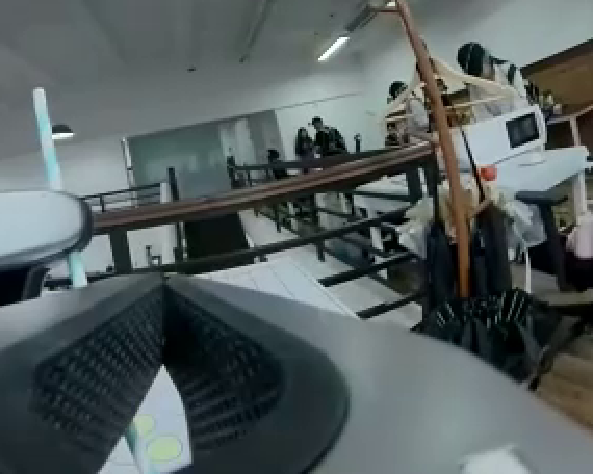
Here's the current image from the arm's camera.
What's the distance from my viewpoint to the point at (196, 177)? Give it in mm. around 5282 mm
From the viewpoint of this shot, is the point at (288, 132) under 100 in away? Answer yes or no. no
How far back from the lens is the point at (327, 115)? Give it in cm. around 585.7 cm
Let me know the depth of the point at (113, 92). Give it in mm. around 4276 mm
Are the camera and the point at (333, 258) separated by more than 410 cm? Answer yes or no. no
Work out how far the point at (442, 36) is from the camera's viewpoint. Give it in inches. around 173.5 in
